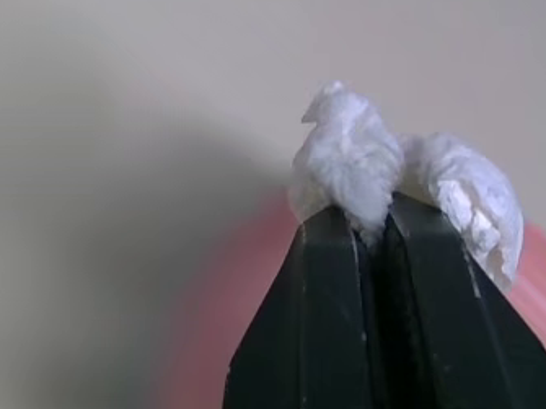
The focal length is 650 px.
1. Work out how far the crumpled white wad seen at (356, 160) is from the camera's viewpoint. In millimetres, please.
Around 93 millimetres.
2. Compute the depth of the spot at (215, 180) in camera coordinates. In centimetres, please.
That's 21.0 centimetres.
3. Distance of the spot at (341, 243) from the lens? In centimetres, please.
That's 7.5 centimetres.
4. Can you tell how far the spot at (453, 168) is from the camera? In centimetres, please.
Close to 9.2 centimetres.
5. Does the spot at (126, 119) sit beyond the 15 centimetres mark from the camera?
yes
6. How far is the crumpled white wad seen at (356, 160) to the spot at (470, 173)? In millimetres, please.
Around 17 millimetres, point to point.
